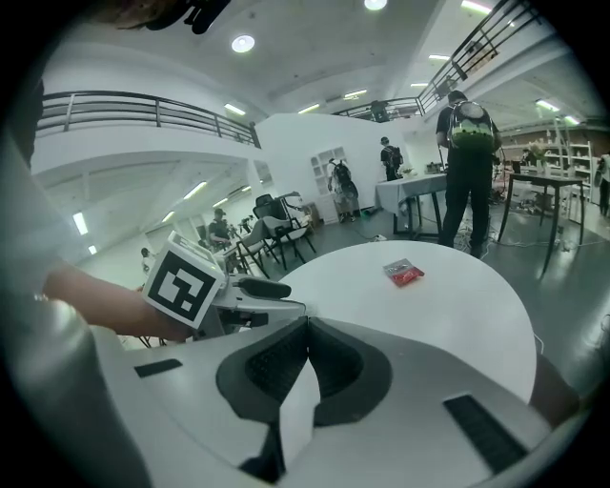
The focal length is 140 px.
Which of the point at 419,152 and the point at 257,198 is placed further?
the point at 419,152

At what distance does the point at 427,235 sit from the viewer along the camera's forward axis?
5.197 ft

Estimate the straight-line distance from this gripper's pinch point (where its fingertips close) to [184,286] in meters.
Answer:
0.109

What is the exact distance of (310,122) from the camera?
339.0cm

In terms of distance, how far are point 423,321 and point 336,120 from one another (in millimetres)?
4841

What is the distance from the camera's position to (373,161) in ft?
11.508

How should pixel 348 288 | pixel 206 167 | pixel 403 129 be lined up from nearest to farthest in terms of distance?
pixel 348 288
pixel 206 167
pixel 403 129

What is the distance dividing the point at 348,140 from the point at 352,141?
0.360 feet

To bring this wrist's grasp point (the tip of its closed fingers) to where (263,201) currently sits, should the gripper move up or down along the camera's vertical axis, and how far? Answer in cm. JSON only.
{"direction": "up", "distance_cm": 88.1}

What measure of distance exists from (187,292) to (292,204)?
3.373 m

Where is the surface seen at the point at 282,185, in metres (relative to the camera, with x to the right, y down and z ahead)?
(-0.801, -1.915, 4.285)

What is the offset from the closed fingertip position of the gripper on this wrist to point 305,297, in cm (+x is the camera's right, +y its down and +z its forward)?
(0.1, 6.0, 19.9)

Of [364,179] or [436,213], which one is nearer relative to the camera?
[436,213]

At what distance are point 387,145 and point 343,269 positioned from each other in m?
4.016

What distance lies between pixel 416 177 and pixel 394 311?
71.60 inches

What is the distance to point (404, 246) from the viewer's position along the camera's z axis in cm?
35.6

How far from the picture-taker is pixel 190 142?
1.797 m

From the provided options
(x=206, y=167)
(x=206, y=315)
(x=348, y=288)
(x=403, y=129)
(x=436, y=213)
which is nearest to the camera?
(x=206, y=315)

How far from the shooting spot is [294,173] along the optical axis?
4063 millimetres

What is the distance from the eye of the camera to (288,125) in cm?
352.7

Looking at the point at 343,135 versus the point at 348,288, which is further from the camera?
the point at 343,135

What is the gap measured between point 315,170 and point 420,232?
125.52 inches

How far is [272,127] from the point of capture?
363.7 cm

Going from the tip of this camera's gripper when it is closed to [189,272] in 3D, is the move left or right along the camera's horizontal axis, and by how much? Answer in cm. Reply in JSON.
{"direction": "left", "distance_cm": 10.3}

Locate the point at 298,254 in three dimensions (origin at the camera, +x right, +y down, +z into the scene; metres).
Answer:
(-0.123, 0.104, 1.893)

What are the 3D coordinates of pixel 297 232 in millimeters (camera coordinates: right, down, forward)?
(-148, -204, 2060)

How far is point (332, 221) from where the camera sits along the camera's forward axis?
395.6 cm
